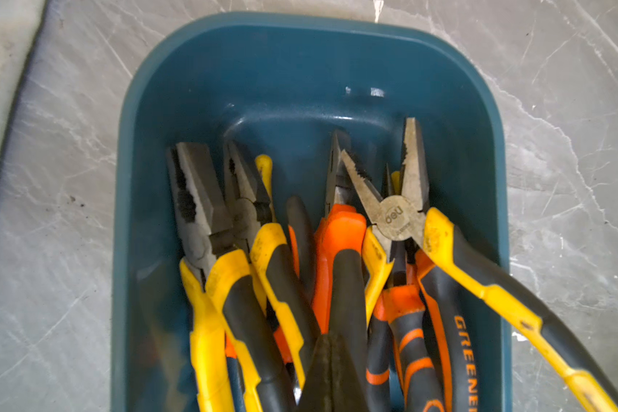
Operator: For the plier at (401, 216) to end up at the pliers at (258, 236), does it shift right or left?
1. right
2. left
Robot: 2. left
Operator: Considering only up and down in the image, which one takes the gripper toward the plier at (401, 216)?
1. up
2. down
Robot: 1. up
